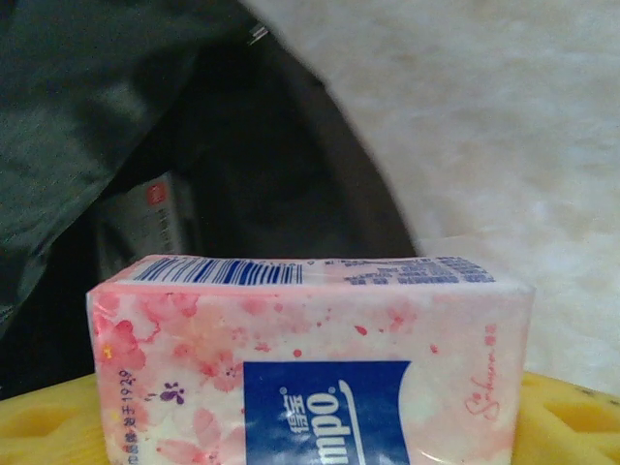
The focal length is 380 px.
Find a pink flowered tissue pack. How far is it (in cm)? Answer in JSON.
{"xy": [233, 362], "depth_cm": 6.2}
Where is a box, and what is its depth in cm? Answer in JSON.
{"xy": [147, 220], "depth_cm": 29.1}
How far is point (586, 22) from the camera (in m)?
0.33
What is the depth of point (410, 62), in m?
0.36
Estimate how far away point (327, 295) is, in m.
0.06
